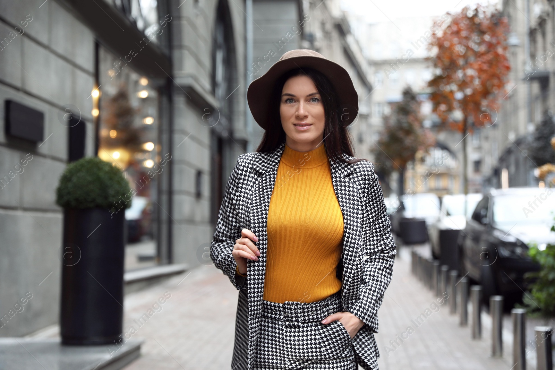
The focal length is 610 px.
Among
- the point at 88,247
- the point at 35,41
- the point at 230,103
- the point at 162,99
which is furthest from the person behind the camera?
the point at 230,103

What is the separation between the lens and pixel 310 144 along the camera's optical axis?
2434mm

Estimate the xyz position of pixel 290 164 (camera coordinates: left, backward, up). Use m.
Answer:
(-0.05, -2.45, 0.08)

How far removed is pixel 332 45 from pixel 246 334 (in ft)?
149

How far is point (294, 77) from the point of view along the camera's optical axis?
93.0 inches

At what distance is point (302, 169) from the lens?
2434mm

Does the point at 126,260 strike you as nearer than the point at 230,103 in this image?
Yes

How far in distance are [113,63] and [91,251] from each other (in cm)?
535

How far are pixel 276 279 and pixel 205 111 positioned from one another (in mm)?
13160

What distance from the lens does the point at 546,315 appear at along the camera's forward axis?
668 centimetres

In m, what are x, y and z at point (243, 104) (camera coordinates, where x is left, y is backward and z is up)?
(1.14, -20.22, 2.68)

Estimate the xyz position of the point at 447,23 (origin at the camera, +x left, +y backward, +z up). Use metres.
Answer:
(-4.62, -16.53, 4.39)

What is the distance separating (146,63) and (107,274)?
698 cm

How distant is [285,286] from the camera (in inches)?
87.4

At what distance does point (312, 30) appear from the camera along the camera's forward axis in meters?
34.5

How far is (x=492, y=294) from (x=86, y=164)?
622 centimetres

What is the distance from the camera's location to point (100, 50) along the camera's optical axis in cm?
938

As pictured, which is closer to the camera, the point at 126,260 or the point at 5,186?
the point at 5,186

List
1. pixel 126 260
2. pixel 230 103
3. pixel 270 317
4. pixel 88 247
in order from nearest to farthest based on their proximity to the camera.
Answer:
1. pixel 270 317
2. pixel 88 247
3. pixel 126 260
4. pixel 230 103

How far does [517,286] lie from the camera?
8.45m

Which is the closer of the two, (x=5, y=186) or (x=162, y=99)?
(x=5, y=186)

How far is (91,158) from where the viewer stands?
19.2 ft

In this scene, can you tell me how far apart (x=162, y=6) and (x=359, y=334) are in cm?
1152
